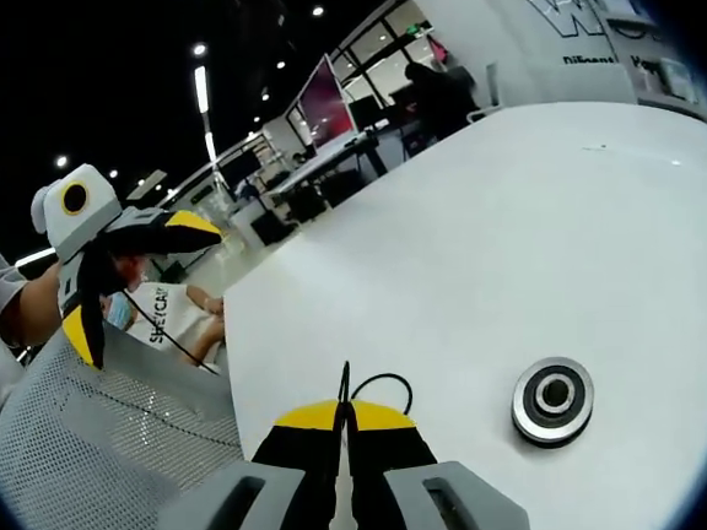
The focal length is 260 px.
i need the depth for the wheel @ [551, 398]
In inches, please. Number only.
3
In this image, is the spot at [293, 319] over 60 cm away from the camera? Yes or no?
No
